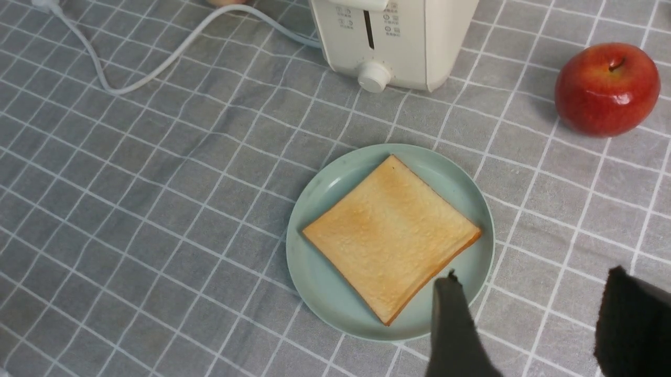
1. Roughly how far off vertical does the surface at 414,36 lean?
Approx. 1 deg
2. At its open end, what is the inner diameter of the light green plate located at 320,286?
Approx. 17.7 centimetres
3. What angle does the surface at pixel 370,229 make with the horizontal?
Approx. 16 deg
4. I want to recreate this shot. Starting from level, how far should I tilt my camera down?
Approx. 62 deg
